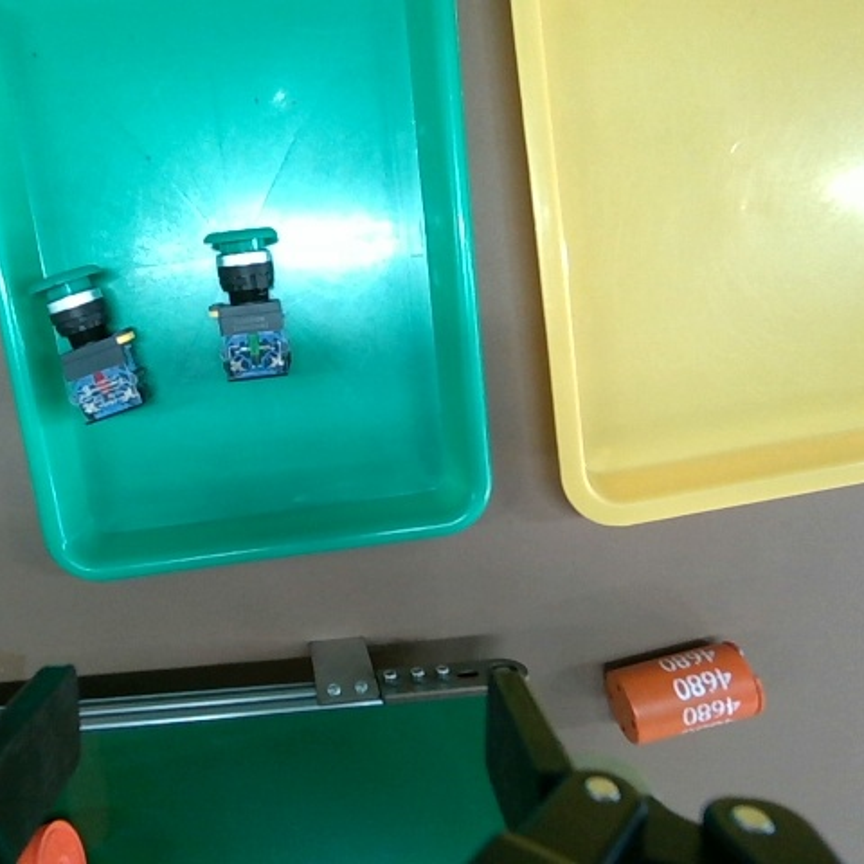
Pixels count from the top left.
### In this picture, the yellow tray at (x=710, y=270) is left of the gripper or right?
right

### In this image, how far are the gripper's fingertips from the green tray at (x=297, y=108)? Round it. Say it as you would aloud.
thirty-one centimetres

### Camera frame question: should the TCP go up or down to point at the yellow tray at (x=710, y=270)?
up

### Is the yellow tray at (x=710, y=270) beyond where the jaws end up after a 48 centimetres advance along their pointing direction? (Y/N)
N

